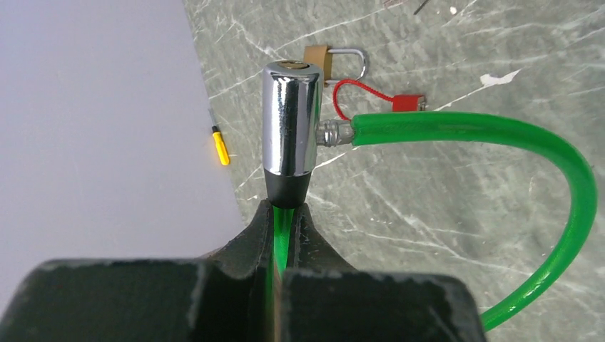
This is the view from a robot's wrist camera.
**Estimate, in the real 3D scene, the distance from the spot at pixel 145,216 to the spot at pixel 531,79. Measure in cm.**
64.7

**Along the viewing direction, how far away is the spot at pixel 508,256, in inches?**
11.9

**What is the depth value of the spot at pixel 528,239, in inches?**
11.3

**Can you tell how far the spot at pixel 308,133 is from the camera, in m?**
0.111

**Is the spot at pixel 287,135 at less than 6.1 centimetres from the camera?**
no

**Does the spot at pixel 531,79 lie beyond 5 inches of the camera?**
yes

